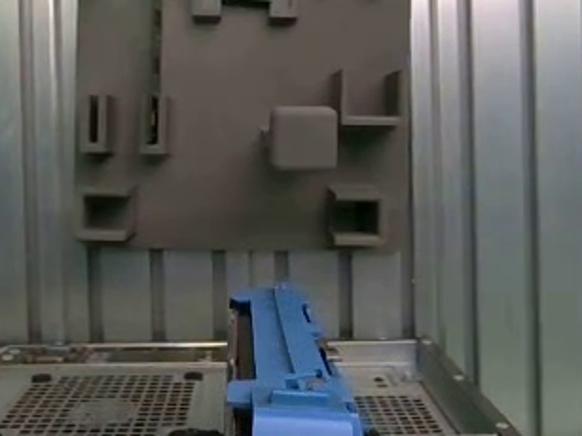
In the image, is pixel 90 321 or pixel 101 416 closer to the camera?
pixel 101 416

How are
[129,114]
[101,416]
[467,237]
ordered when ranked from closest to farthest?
[101,416]
[129,114]
[467,237]

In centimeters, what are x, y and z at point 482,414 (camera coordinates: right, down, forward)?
(8.7, 8.9, 35.7)

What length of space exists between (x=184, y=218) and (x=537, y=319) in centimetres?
23.3

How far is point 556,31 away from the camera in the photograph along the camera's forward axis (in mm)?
478

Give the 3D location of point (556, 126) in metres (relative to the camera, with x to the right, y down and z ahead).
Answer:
(0.168, -0.059, 0.484)

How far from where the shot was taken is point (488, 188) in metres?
0.485

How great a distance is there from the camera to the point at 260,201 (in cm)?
46.9

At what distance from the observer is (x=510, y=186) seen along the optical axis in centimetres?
48.6

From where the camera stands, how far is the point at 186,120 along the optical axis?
1.505 ft

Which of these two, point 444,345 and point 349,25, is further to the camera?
point 444,345

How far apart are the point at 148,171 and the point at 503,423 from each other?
246mm

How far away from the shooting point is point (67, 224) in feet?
1.542

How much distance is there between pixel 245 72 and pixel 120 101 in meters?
0.079

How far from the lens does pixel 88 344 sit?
46.6 cm

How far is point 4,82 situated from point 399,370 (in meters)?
0.302

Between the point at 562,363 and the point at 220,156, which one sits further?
the point at 562,363

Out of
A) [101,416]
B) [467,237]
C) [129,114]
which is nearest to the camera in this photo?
[101,416]

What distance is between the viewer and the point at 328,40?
1.510ft

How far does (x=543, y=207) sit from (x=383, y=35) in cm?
15.0

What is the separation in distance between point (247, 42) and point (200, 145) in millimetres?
70

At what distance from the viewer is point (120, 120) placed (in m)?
0.455

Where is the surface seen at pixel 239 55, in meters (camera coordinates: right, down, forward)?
(-0.032, -0.100, 0.456)
